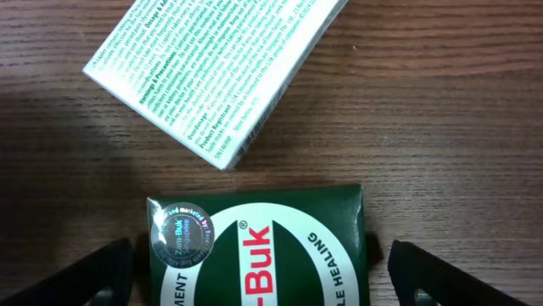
[INFO] left or right from the jaws to the Panadol box located at (x=198, y=59): Left
[INFO] the Panadol box located at (x=198, y=59) ahead of fingertips along the gripper's axis: 0.01 m
